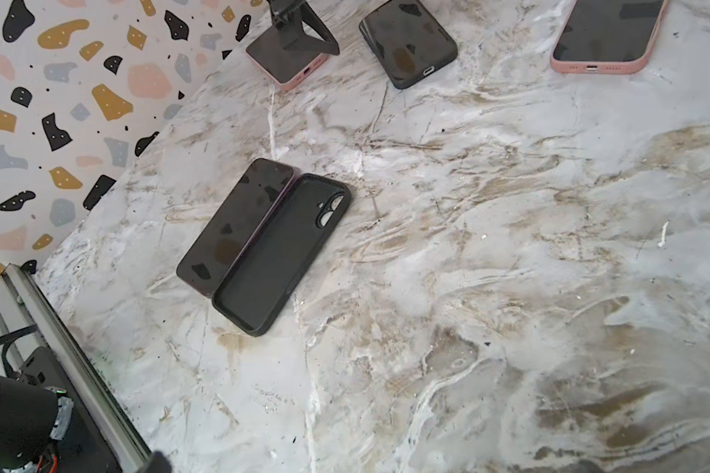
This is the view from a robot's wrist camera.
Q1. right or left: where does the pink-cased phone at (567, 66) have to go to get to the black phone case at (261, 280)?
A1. left

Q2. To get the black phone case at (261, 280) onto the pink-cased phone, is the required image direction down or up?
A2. up

